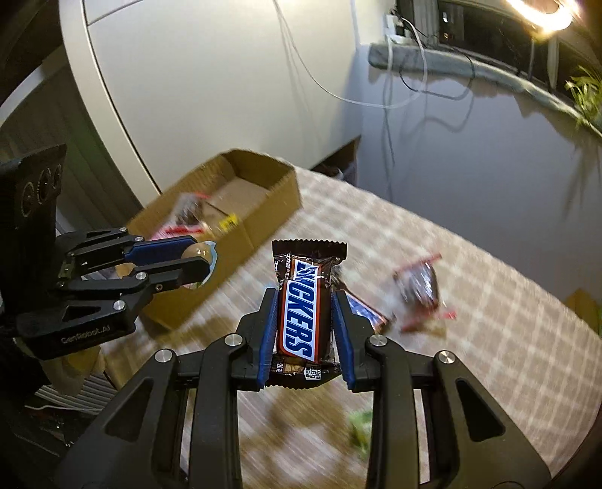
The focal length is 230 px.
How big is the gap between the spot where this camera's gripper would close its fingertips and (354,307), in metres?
0.095

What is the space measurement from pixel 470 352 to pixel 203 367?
0.238 meters

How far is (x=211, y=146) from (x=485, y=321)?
1.625 feet

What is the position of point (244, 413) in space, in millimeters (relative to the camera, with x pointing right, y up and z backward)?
(-54, -164, -165)

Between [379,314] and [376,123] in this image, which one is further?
[376,123]

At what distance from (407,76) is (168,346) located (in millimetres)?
749

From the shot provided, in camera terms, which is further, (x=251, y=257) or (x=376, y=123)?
(x=376, y=123)

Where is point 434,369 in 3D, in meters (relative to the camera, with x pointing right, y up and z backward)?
(0.045, -0.045, -0.060)

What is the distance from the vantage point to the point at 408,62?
423 mm

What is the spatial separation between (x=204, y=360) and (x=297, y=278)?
6.2 cm

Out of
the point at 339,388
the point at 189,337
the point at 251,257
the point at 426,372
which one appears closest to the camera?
the point at 426,372

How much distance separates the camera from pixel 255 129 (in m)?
0.436

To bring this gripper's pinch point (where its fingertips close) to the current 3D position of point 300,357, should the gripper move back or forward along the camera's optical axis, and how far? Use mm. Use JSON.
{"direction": "back", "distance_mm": 30}

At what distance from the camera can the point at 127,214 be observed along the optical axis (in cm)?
41.0

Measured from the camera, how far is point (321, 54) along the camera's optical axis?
16.98 inches

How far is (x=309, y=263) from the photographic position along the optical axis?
0.396 feet

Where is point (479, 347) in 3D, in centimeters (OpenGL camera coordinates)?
(18.1, -11.2, -16.6)

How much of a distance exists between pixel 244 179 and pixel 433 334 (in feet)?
1.218

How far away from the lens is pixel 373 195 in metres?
0.327

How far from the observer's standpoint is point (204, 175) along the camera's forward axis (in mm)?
359

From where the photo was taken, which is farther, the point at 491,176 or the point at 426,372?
the point at 491,176

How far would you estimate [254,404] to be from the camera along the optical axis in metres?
0.171

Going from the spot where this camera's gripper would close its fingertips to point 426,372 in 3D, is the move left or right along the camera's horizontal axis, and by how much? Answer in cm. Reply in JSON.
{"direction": "right", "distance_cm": 4.1}

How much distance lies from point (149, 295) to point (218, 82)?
37.6 cm

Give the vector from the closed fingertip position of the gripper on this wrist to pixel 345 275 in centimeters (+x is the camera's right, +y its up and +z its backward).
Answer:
(4.6, -0.4, -12.2)

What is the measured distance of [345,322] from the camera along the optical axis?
9.0cm

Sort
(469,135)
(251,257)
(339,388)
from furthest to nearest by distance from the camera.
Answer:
(469,135)
(251,257)
(339,388)
